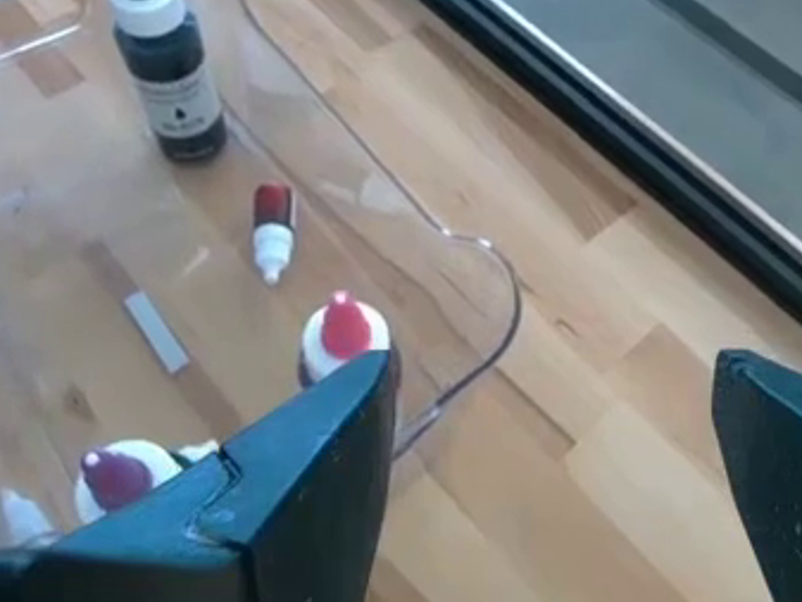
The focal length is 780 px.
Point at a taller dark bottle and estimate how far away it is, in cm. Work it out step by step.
Location: (160, 46)
Opposite edges: (123, 61), (199, 31)
Span in pixels = sqrt((199 - 123)**2 + (61 - 31)**2) = 82 px
Physical span ~ 3.5 cm
Depth = focal length * physical span / span in pixels = 780 * 3.5 / 82 = 33.3 cm
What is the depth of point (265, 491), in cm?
6.6
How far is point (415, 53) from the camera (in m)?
0.453
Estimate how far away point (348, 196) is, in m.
0.395
